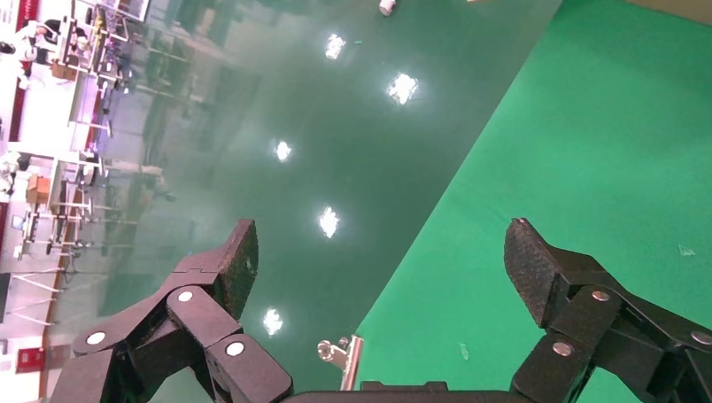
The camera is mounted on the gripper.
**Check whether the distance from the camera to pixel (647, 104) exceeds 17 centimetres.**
Yes.

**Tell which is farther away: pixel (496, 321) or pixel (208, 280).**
Pixel (496, 321).

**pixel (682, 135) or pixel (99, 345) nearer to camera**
Pixel (99, 345).

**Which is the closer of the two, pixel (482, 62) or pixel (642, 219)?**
Pixel (642, 219).

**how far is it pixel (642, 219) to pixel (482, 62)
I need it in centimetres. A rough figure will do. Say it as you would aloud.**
Twenty-three centimetres.

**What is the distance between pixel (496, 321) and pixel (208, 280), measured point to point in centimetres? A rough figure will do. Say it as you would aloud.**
Twenty-nine centimetres.

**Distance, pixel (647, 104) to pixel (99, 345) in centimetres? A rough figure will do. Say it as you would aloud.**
Thirty-four centimetres.

